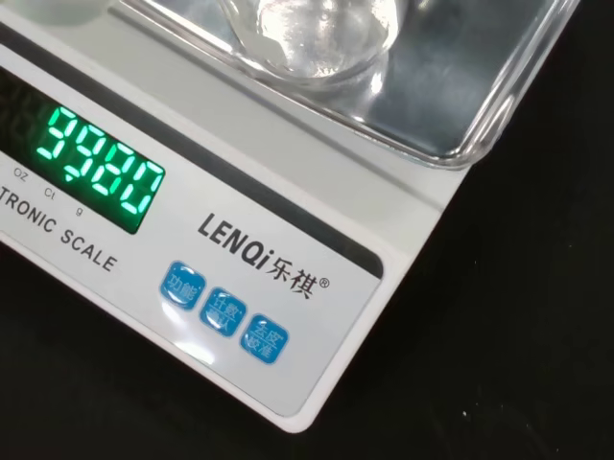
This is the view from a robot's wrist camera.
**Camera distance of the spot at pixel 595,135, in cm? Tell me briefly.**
Somewhere near 25.8 cm.

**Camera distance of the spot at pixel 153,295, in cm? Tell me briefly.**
Somewhere near 19.8 cm.

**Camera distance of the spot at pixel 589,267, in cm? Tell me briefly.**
Somewhere near 24.3 cm.

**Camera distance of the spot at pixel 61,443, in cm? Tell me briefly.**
Somewhere near 22.0 cm.

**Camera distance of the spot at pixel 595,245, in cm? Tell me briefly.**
Somewhere near 24.6 cm.

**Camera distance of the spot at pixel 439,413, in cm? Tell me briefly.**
Somewhere near 22.7 cm.

